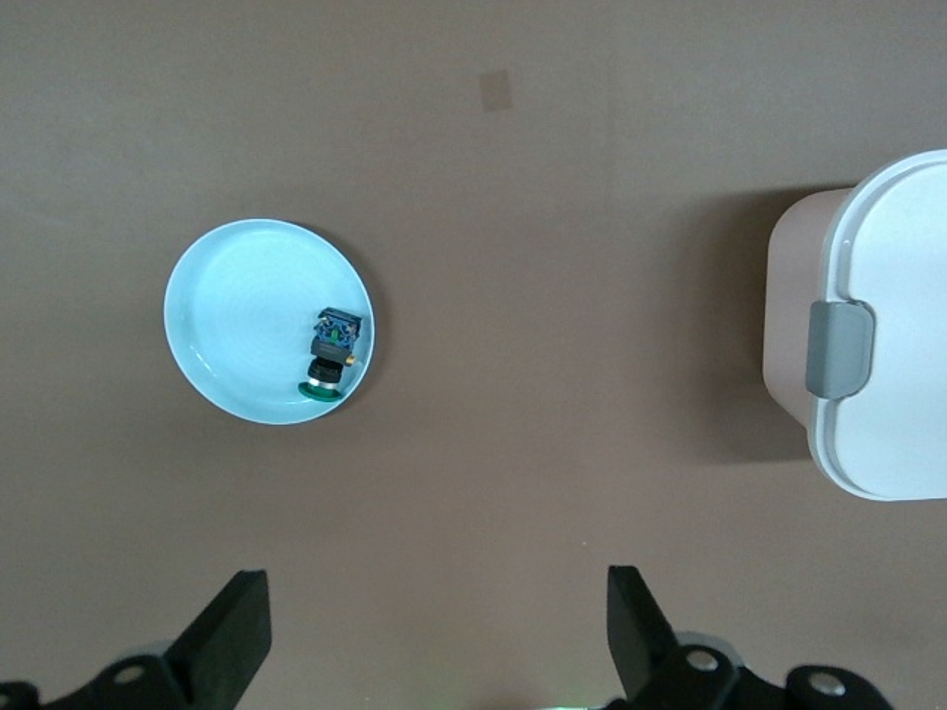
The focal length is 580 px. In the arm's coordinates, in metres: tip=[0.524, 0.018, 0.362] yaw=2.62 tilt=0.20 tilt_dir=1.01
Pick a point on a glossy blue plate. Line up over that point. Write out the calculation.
Glossy blue plate: pixel (222, 335)
Going straight down, the gripper lands at: (469, 316)
Error right in the picture ≈ -0.225 m
Error up in the picture ≈ -0.013 m
Picture right, in the arm's axes = (cos(yaw), sin(yaw)) = (cos(2.62), sin(2.62)) = (-0.867, 0.498)
Picture up, in the arm's axes = (-sin(yaw), cos(yaw)) = (-0.498, -0.867)
Move = error right * picture right + error up * picture up = -0.225 * (-0.867, 0.498) + (-0.013) * (-0.498, -0.867) = (0.202, -0.101) m
New position = tip + move = (0.524, 0.018) + (0.202, -0.101) = (0.726, -0.083) m
Length of the move = sqrt(0.202^2 + (-0.101)^2) = 0.226 m
Lined up before moving (within 0.02 m)? 0.226 >= 0.02, so no
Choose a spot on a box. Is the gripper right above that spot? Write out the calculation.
Box: pixel (888, 340)
Going straight down, the gripper lands at: (469, 316)
Error right in the picture ≈ 0.273 m
Error up in the picture ≈ 0.012 m, after correcting for the viewing angle (in raw pixels, the point is below the landing spot)
Picture right, in the arm's axes = (cos(yaw), sin(yaw)) = (cos(2.62), sin(2.62)) = (-0.867, 0.498)
Picture up, in the arm's axes = (-sin(yaw), cos(yaw)) = (-0.498, -0.867)
Move = error right * picture right + error up * picture up = 0.273 * (-0.867, 0.498) + 0.012 * (-0.498, -0.867) = (-0.243, 0.126) m
New position = tip + move = (0.524, 0.018) + (-0.243, 0.126) = (0.281, 0.144) m
Length of the move = sqrt((-0.243)^2 + 0.126^2) = 0.274 m
Lined up (within 0.02 m)? 0.274 >= 0.02, so no
